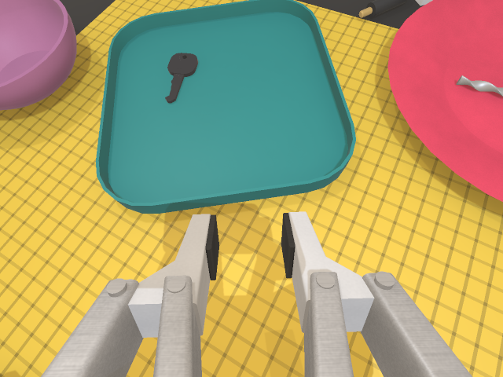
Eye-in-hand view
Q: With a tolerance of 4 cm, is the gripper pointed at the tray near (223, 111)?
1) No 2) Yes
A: 2)
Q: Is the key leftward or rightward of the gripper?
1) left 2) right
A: 1)
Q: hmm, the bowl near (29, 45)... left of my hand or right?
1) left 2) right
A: 1)
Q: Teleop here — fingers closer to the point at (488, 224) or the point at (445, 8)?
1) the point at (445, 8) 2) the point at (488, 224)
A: 2)
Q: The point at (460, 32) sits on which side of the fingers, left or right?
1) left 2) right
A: 2)
